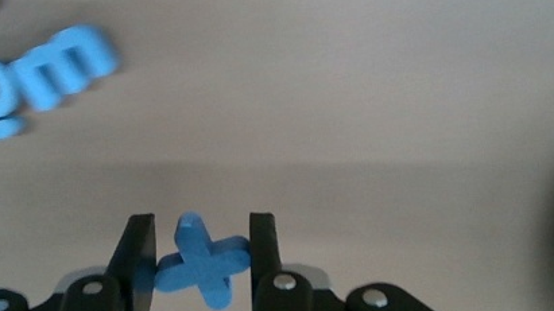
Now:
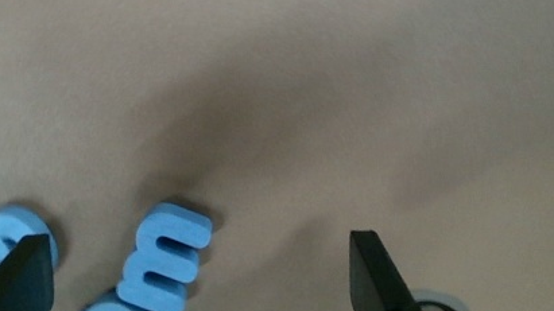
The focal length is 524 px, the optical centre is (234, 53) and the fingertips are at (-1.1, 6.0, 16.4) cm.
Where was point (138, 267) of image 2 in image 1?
[40, 57]
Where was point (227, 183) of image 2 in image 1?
[146, 46]
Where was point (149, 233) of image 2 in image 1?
[64, 40]
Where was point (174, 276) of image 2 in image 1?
[60, 83]
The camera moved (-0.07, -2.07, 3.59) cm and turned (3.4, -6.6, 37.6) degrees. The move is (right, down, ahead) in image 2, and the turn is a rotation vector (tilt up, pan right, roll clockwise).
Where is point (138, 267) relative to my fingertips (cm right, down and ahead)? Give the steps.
In image 1: (40, 57)
Lens distortion: small
With the camera's turn undone = (40, 57) rotated by (-3.4, 6.6, -37.6) degrees = (152, 182)
Shift in y = 182 - 267 = -85 px
Pixels from centre = 182 - 53 = 129 px
Depth = (focal length * move down - pixels from centre * move ahead) / shift = (524 * (-2.07) - 129 * 3.59) / (-85) = (-1084.68 - 463.11) / (-85) = -1547.79 / (-85) = 18.2 cm
Right of the camera = (x - centre x) * depth / focal length = (138 - 234) * 18.2 / 524 = -3.3 cm
Down from the camera = (y - centre y) * depth / focal length = (267 - 53) * 18.2 / 524 = 7.4 cm
From the fingertips = (right, down, depth) - fingertips = (-3.3, 7.4, 18.2) - (-1.1, 6.0, 16.4) = (-2.2, 1.4, 1.8) cm
If I closed now, would that point be between the fingertips? no
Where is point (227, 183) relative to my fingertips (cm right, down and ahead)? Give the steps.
In image 1: (146, 46)
Lens distortion: small
With the camera's turn undone = (146, 46) rotated by (-3.4, 6.6, -37.6) degrees = (226, 111)
Shift in y = 111 - 183 = -72 px
Pixels from centre = 111 - 53 = 58 px
Depth = (focal length * move down - pixels from centre * move ahead) / shift = (524 * (-2.07) - 58 * 3.59) / (-72) = (-1084.68 - 208.22) / (-72) = -1292.9 / (-72) = 18.0 cm
Right of the camera = (x - centre x) * depth / focal length = (227 - 234) * 18.0 / 524 = -0.2 cm
Down from the camera = (y - centre y) * depth / focal length = (183 - 53) * 18.0 / 524 = 4.5 cm
From the fingertips = (right, down, depth) - fingertips = (-0.2, 4.5, 18.0) - (-1.1, 6.0, 16.4) = (0.9, -1.5, 1.6) cm
If I closed now, would that point be between the fingertips? no
